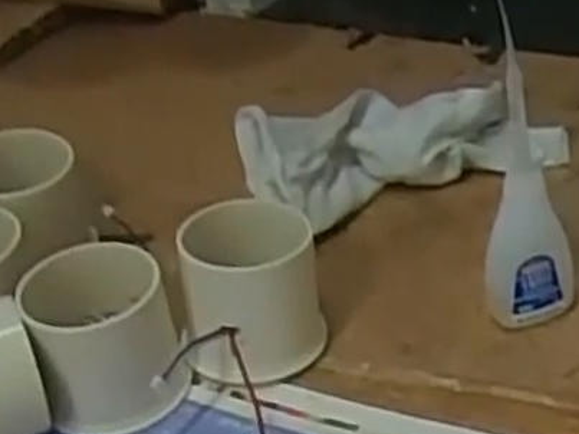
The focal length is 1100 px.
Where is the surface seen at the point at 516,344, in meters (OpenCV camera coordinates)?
(0.087, 0.049, 0.419)

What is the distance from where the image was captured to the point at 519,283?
0.416 m

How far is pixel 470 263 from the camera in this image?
0.466m

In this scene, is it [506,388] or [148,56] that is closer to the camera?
[506,388]

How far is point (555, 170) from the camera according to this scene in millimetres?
518

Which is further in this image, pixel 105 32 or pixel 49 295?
pixel 105 32

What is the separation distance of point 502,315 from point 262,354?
9.4 cm

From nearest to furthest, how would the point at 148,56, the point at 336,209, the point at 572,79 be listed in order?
the point at 336,209
the point at 572,79
the point at 148,56

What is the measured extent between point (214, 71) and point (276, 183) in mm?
187

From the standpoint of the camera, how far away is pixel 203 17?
2.426 feet

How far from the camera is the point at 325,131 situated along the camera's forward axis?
513 millimetres

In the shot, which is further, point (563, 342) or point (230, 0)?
point (230, 0)

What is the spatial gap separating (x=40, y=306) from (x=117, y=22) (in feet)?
1.148

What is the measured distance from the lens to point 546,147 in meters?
0.535

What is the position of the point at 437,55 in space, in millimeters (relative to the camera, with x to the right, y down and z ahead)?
(86, -95, 641)

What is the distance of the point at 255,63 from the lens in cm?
66.3

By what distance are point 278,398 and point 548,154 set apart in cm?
20.2

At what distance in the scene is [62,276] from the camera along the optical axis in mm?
416

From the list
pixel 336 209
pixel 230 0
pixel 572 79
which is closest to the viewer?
pixel 336 209

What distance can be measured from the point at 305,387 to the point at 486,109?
183mm

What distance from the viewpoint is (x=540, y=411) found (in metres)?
0.384

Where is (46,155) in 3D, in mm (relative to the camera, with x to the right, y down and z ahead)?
(-103, -26, 483)

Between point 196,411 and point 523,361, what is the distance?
0.406 feet
